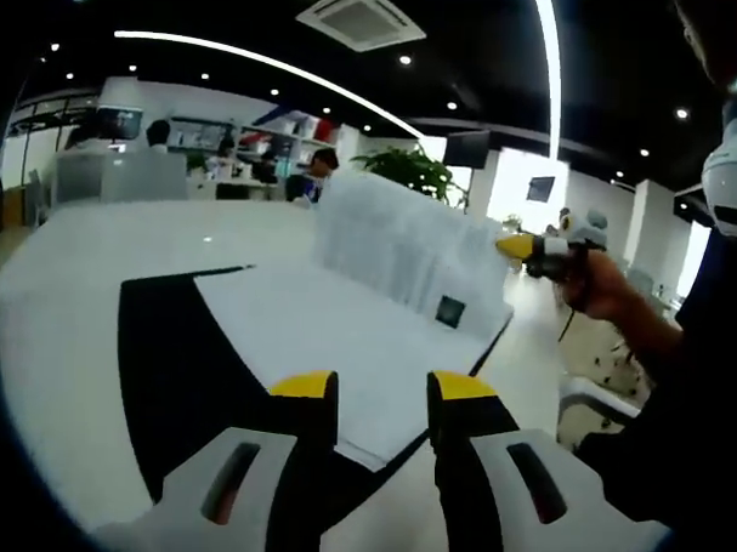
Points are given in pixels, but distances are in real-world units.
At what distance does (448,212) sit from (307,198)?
3.037ft

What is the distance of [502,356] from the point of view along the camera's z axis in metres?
0.253

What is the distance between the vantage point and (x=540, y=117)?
3.023 m

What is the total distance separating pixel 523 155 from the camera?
4172mm

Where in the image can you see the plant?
(403, 170)

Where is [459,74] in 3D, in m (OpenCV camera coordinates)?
(1.309, -2.946, 2.732)

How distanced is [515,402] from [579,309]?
0.688 ft

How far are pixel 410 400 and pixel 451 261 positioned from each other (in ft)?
0.634

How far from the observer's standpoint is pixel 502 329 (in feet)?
1.049

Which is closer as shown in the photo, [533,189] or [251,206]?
[251,206]

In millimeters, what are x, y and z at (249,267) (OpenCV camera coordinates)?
(-175, -11, 350)

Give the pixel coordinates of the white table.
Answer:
(75, 297)

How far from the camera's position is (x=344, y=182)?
0.360 metres

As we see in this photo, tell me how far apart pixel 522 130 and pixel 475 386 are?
5525 mm

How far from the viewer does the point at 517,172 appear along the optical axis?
4278mm

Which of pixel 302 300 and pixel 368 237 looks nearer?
pixel 302 300

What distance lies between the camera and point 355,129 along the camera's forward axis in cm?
584.1

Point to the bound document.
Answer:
[305,328]

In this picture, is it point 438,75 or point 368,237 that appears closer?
point 368,237

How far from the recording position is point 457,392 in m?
0.087

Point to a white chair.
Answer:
(585,400)
